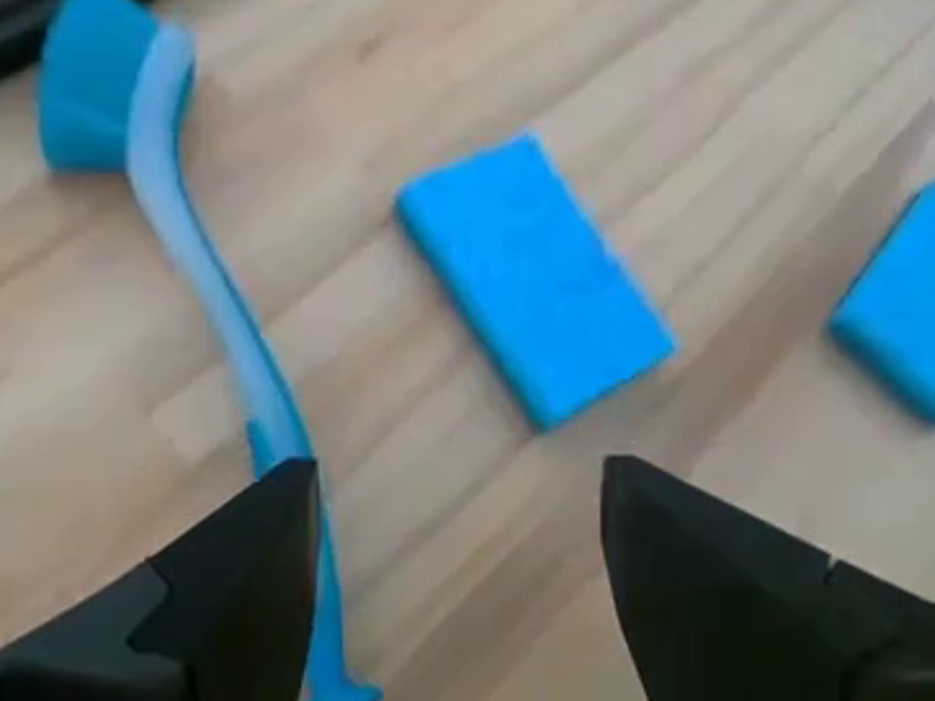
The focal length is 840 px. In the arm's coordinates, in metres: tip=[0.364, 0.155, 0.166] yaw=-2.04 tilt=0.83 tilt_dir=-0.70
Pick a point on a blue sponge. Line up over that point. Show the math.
Blue sponge: at (570, 331)
Where the gripper would land: (294, 649)
Error right in the image ≈ 0.092 m
Error up in the image ≈ 0.109 m
Image right, in the arm's axes = (cos(yaw), sin(yaw)) = (cos(-2.04), sin(-2.04)) = (-0.452, -0.892)
Image up, in the arm's axes = (-sin(yaw), cos(yaw)) = (0.892, -0.452)
Move = error right × image right + error up × image up = 0.092 × (-0.452, -0.892) + 0.109 × (0.892, -0.452) = (0.056, -0.131) m
Goal = tip + move = (0.364, 0.155) + (0.056, -0.131) = (0.420, 0.024) m
Distance to move = √(0.056² + (-0.131)²) = 0.142 m
Lined up before the move (within 0.02 m)? 0.142 ≥ 0.02, so no
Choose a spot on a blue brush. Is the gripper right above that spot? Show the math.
Blue brush: at (117, 60)
Where the gripper would land: (294, 649)
Error right in the image ≈ -0.076 m
Error up in the image ≈ 0.182 m
Image right, in the arm's axes = (cos(yaw), sin(yaw)) = (cos(-2.04), sin(-2.04)) = (-0.452, -0.892)
Image up, in the arm's axes = (-sin(yaw), cos(yaw)) = (0.892, -0.452)
Move = error right × image right + error up × image up = -0.076 × (-0.452, -0.892) + 0.182 × (0.892, -0.452) = (0.197, -0.014) m
Goal = tip + move = (0.364, 0.155) + (0.197, -0.014) = (0.561, 0.141) m
Distance to move = √(0.197² + (-0.014)²) = 0.197 m
Lined up (within 0.02 m)? 0.197 ≥ 0.02, so no
